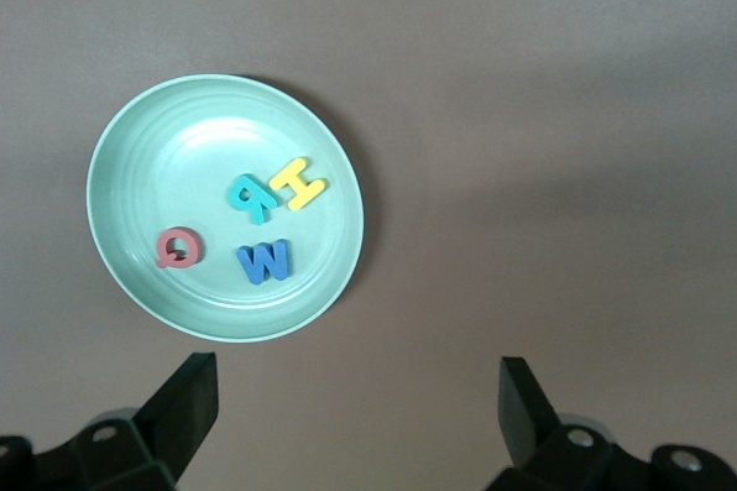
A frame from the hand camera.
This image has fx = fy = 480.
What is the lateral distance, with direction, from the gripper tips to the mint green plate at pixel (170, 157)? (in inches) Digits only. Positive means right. -6.0
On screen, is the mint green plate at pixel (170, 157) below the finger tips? no
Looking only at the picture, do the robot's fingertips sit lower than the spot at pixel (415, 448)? no
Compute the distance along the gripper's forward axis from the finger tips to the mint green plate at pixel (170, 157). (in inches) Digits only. 7.7
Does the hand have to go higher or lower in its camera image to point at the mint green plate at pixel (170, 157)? up
